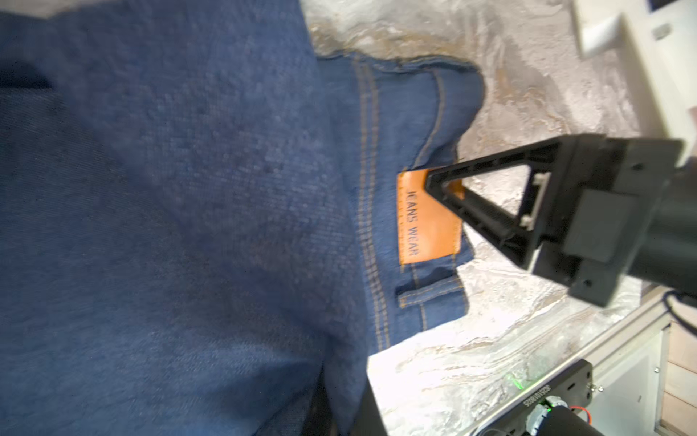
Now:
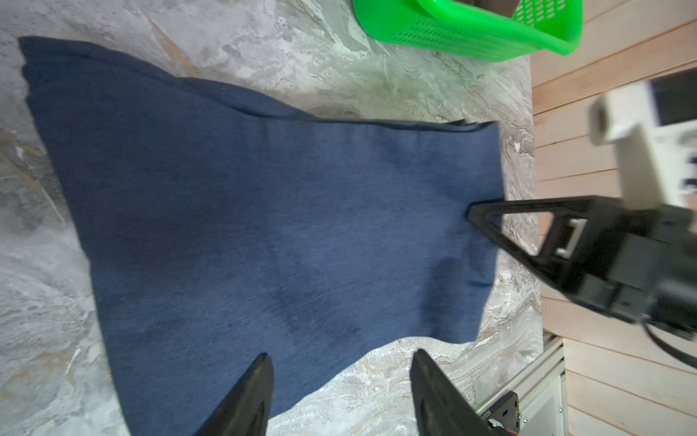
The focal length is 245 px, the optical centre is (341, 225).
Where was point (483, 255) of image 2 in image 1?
moved
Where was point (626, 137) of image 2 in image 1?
moved
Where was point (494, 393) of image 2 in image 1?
[556, 365]
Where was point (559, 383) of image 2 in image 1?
[660, 338]
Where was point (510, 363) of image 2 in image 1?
[585, 328]
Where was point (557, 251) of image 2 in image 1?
moved
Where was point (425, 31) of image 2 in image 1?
out of view
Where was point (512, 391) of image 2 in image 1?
[584, 360]
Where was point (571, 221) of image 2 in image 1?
moved
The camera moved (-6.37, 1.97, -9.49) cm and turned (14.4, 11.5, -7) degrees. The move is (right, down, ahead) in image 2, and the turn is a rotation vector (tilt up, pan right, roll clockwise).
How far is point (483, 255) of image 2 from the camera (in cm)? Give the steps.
Match in image 1: it moved, so can't triangulate
Depth ~ 21.8 cm
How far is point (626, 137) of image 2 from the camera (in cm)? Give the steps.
Match in image 1: it moved, so can't triangulate
Depth ~ 16.2 cm
